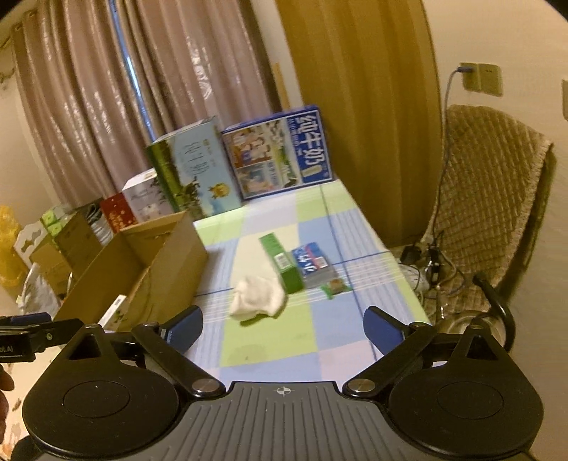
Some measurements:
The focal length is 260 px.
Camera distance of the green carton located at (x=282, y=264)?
44.1 cm
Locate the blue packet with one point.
(x=312, y=264)
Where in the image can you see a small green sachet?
(x=335, y=286)
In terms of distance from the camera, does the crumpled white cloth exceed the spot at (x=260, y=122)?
no
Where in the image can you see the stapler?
No stapler in view, so I can't say.
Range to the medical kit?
This photo doesn't show any medical kit.
